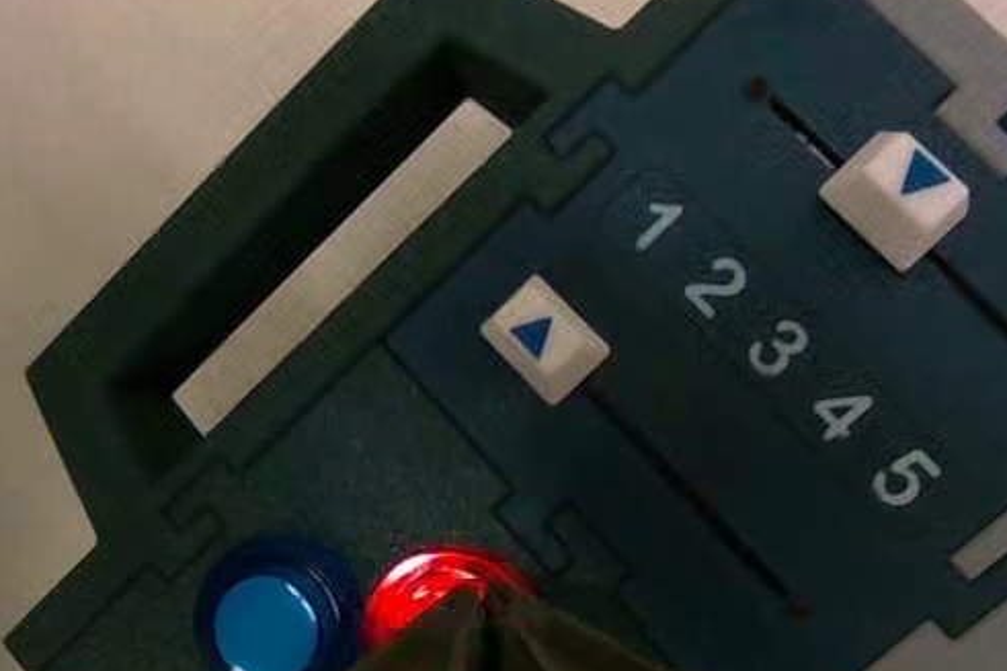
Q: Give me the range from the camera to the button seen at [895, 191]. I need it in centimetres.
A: 13.1
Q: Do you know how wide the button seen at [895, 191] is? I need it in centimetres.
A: 1.8
